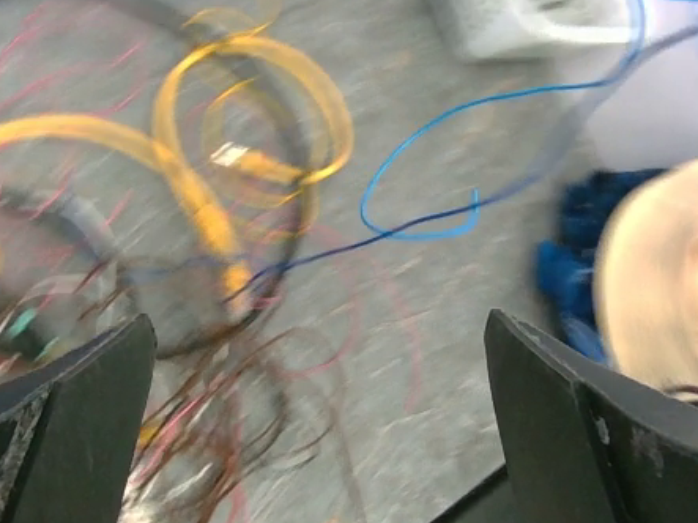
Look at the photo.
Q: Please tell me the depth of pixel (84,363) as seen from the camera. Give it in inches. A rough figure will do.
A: about 4in
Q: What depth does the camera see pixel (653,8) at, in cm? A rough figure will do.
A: about 72cm
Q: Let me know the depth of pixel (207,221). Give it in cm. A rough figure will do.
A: about 41cm
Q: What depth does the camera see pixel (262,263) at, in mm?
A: about 431mm
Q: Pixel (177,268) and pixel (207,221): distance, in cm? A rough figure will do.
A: about 4cm
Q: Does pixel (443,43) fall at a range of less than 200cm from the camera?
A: yes
